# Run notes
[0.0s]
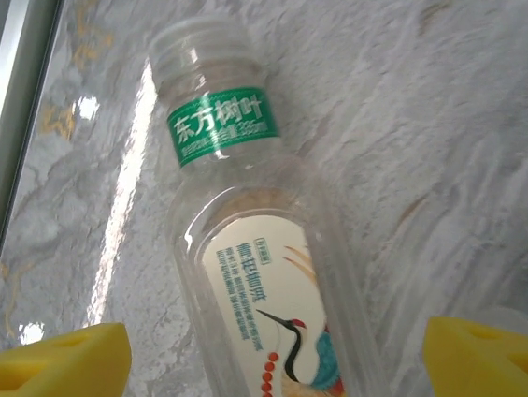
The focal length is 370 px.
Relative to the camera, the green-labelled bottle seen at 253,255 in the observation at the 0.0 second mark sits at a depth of 4.3 inches.
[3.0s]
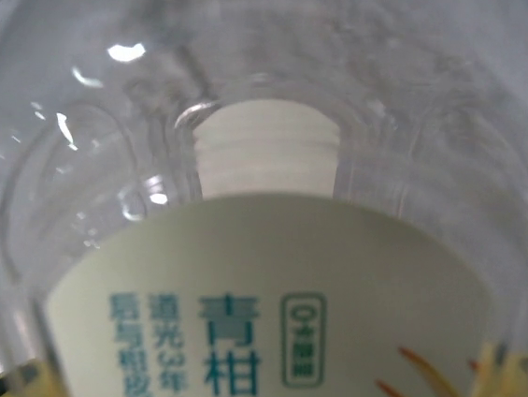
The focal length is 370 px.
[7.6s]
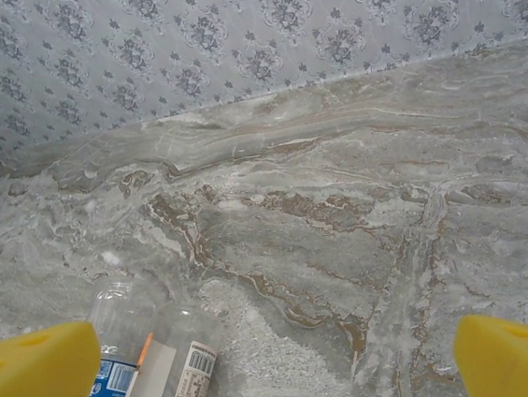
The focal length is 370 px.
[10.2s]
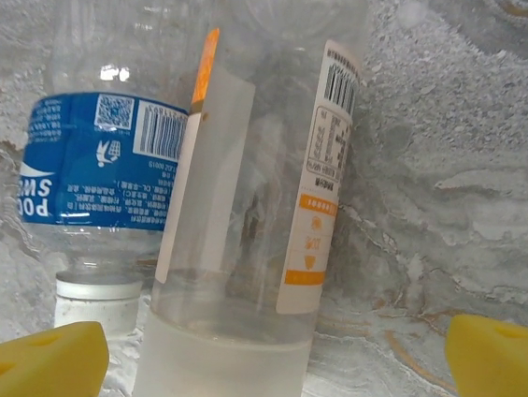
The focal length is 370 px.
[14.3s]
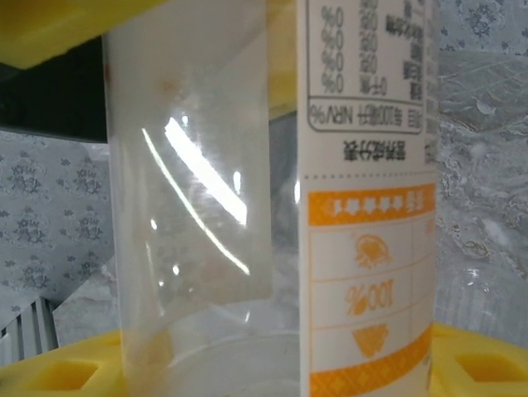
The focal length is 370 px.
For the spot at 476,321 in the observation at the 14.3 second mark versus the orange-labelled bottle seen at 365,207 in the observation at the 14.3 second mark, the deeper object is the spot at 476,321 in the observation at the 14.3 second mark.
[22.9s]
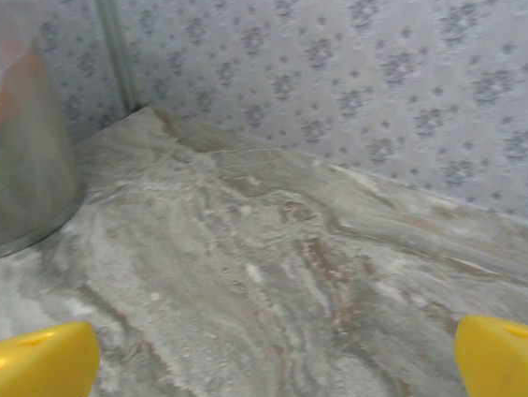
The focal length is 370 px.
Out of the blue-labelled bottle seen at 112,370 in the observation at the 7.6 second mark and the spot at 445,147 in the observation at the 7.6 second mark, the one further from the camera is the spot at 445,147 in the observation at the 7.6 second mark.
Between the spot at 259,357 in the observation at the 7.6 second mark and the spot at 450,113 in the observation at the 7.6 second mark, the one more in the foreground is the spot at 259,357 in the observation at the 7.6 second mark.
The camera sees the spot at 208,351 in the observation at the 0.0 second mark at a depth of 4.5 inches.
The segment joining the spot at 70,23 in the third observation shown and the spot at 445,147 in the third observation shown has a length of 20.0 inches.
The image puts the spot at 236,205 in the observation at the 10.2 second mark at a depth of 4.4 inches.
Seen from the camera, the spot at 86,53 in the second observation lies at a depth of 12.8 inches.
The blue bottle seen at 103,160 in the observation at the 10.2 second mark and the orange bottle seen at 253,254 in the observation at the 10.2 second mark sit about 2.4 inches from each other.
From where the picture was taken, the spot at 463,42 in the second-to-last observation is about 21.0 inches away.
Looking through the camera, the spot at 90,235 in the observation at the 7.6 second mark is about 18.4 inches away.
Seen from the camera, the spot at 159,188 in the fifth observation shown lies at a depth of 2.4 inches.
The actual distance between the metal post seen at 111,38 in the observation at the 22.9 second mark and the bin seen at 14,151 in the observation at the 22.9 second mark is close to 16.0 inches.
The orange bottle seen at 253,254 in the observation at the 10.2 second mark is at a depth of 4.2 inches.
